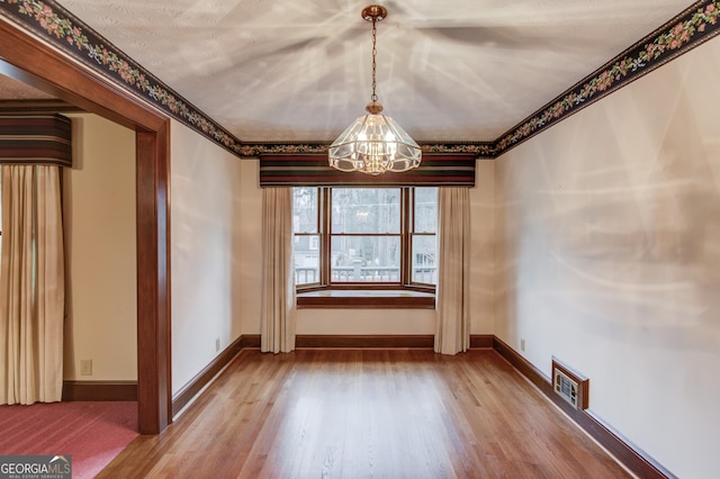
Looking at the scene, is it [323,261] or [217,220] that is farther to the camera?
[323,261]

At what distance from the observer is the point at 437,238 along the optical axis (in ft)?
12.9

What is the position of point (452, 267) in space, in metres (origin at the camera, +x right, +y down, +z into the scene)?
(1.10, 0.33, 3.93)

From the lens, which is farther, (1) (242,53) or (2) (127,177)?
(2) (127,177)

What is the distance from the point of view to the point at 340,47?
6.40ft

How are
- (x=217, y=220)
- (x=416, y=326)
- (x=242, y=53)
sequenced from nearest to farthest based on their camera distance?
(x=242, y=53), (x=217, y=220), (x=416, y=326)

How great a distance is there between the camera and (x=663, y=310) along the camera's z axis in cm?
179

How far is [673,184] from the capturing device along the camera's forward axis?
1739 mm

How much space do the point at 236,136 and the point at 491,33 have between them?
2902 millimetres

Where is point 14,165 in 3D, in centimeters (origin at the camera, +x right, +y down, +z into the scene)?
(-278, -59, 266)

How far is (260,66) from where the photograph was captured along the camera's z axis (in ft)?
7.11

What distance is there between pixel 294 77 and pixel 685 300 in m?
2.64

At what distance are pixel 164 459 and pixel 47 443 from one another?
86cm

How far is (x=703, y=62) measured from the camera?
1581 mm

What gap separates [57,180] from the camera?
2.71 metres

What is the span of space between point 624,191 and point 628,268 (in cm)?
47

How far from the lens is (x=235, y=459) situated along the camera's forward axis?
2117 mm

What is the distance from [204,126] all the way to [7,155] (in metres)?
1.48

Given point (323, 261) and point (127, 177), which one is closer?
point (127, 177)

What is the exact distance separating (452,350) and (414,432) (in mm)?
1659

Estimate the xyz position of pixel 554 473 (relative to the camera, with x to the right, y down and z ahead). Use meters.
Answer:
(1.17, 1.41, 1.99)

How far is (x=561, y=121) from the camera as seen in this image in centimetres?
266

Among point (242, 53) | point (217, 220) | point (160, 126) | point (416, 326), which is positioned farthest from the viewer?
point (416, 326)
